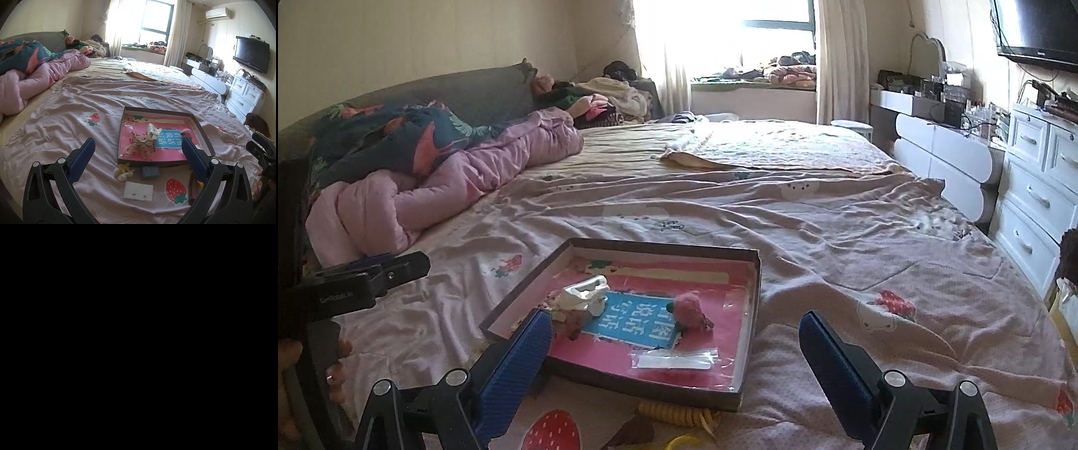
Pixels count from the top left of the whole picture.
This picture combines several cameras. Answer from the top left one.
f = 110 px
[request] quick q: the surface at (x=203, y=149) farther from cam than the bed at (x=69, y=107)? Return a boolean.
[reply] false
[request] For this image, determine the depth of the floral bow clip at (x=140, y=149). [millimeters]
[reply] 269mm
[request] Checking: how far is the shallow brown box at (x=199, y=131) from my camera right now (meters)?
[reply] 0.362m
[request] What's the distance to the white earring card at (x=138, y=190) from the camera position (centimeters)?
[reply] 18.0cm
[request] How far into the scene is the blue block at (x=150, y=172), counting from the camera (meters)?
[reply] 0.215m
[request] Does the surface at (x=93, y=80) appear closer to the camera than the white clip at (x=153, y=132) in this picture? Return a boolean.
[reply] false
